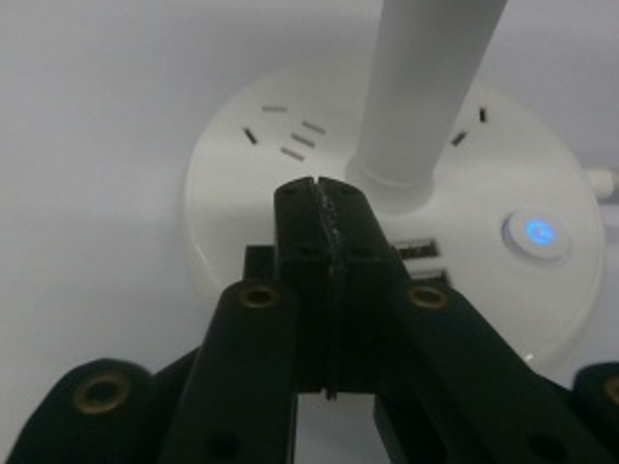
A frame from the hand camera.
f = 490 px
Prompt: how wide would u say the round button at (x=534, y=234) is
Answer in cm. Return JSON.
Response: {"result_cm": 1.6}

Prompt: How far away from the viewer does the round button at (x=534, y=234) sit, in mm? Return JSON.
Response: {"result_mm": 127}

